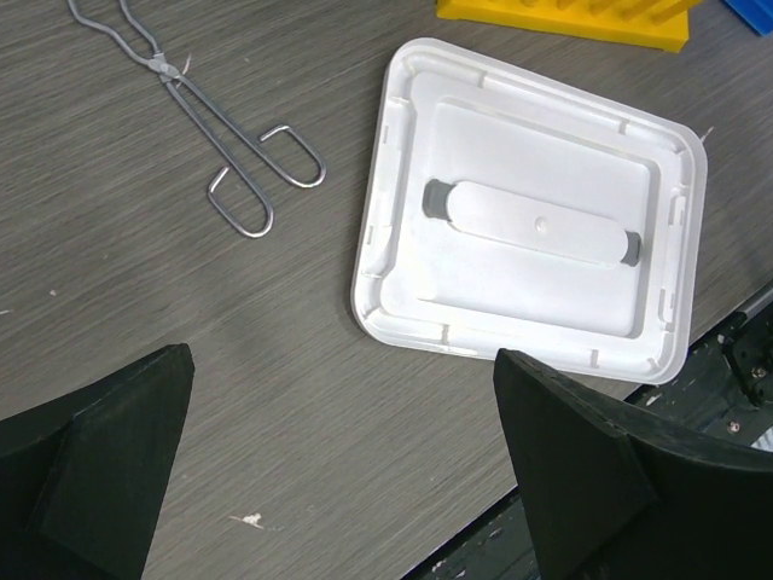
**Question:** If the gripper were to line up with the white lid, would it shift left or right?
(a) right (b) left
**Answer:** a

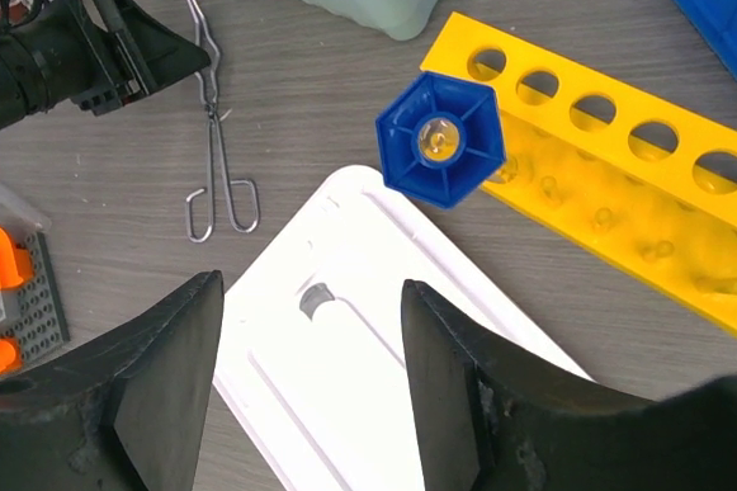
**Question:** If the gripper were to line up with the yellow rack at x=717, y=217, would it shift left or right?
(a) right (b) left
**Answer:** a

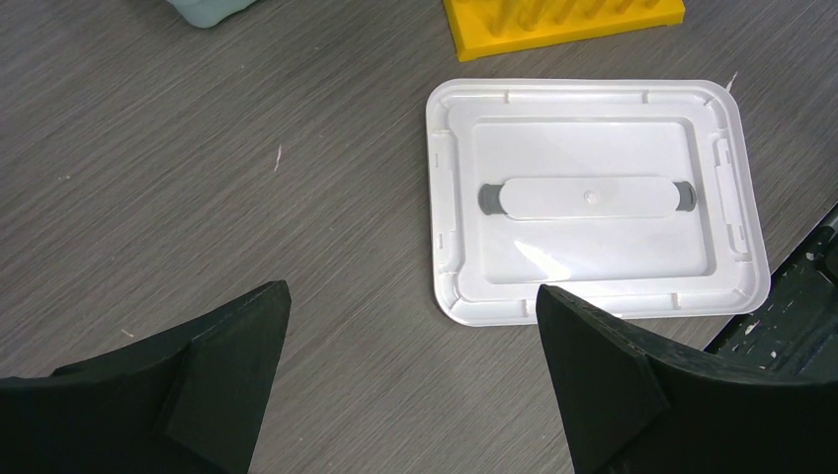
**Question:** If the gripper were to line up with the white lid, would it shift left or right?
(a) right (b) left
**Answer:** a

